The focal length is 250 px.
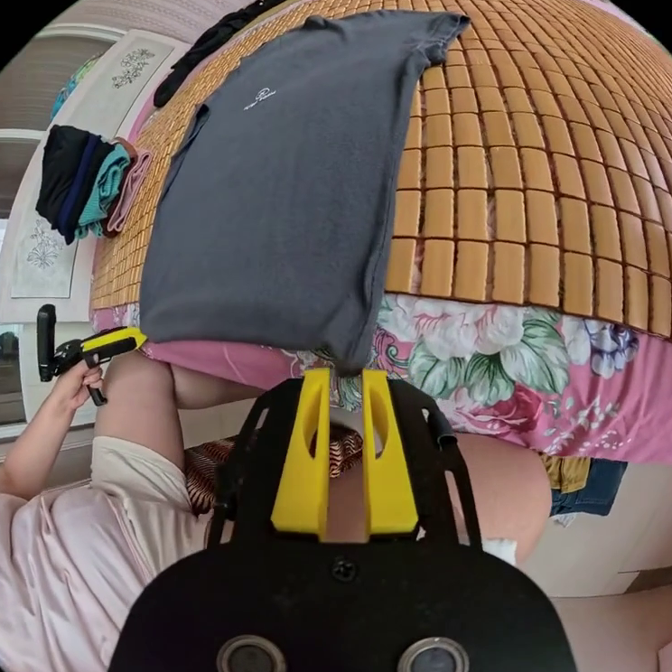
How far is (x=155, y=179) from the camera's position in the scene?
0.460 m

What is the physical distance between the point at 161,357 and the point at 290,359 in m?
0.340

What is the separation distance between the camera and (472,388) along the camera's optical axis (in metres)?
0.149

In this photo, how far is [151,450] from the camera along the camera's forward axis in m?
0.356

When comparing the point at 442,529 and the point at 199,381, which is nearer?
the point at 442,529

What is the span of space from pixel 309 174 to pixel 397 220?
0.347 ft

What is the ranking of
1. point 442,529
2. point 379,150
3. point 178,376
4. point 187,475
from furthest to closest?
point 178,376 → point 187,475 → point 379,150 → point 442,529

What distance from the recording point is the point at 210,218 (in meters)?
0.296

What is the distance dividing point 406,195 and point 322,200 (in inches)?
2.94

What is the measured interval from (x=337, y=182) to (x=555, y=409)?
0.789ft

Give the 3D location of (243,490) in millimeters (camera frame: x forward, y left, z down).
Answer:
(60, 27, 43)

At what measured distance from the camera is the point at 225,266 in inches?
10.53

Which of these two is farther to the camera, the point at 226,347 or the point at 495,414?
the point at 226,347

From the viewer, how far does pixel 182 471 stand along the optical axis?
1.242 feet

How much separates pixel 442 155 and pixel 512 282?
11.1 centimetres

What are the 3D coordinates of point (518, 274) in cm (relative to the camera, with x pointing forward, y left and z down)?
(13.5, -11.5, -4.3)

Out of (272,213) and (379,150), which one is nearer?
(379,150)

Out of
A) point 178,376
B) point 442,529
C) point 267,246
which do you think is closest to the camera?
point 442,529

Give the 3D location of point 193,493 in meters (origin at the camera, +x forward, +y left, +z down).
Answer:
(0.338, 0.249, 0.260)

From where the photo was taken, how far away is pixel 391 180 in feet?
0.568

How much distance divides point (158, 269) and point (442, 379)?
448 millimetres

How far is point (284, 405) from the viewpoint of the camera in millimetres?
91

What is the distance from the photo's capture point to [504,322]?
0.141 m
